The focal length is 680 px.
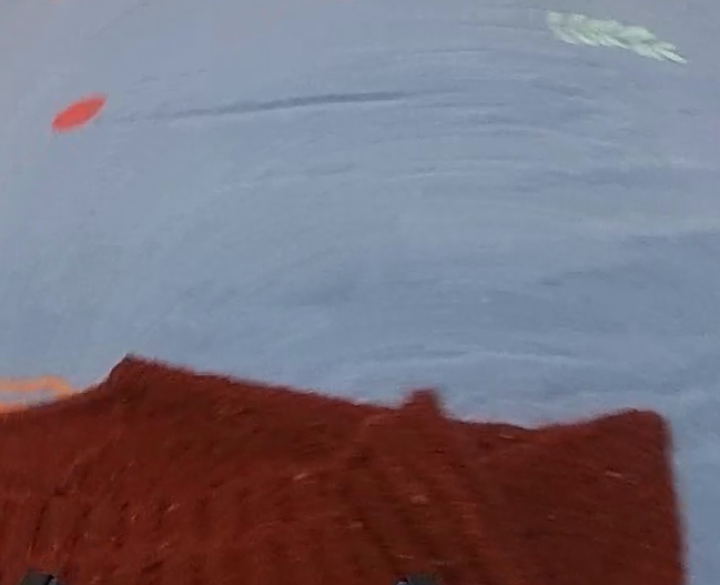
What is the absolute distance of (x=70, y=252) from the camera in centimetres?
33.5

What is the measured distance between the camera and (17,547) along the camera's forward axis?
0.612 feet

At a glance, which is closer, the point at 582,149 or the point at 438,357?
the point at 438,357

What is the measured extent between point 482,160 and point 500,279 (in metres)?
0.084

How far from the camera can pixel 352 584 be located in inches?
6.58

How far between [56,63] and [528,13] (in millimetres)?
396

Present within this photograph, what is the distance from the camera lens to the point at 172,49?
0.505 metres

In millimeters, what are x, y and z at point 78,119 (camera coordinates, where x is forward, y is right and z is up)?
(449, -194, 129)

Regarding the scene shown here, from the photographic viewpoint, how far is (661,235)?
27.9cm

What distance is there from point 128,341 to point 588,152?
0.238 metres

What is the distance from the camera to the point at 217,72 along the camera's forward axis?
45.3 centimetres

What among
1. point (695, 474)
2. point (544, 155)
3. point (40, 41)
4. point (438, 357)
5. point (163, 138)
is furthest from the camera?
point (40, 41)

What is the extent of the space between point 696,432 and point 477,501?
96 mm

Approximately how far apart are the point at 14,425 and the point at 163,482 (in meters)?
0.083

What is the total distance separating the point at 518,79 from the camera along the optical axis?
386mm

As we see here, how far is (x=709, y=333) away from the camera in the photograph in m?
0.239

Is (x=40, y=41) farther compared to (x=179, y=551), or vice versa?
(x=40, y=41)

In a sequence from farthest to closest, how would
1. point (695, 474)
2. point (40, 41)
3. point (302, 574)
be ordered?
point (40, 41), point (695, 474), point (302, 574)

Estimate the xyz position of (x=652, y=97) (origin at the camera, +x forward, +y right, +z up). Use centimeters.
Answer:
(35.8, 17.0, 11.6)

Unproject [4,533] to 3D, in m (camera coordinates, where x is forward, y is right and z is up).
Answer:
(0.193, -0.116, -0.078)

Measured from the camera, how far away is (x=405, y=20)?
0.467 m

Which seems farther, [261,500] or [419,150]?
[419,150]

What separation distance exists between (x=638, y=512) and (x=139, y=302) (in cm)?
22.5
